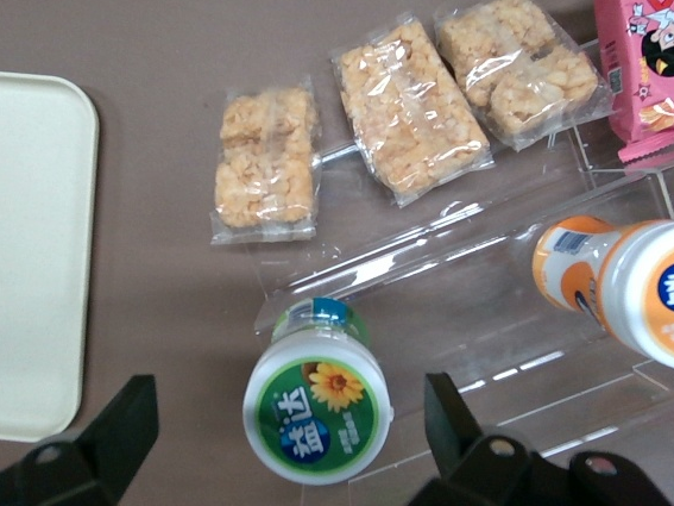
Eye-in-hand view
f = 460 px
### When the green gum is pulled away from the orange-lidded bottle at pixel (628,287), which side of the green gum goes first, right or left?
left

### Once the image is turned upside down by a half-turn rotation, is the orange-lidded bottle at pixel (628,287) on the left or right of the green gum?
left

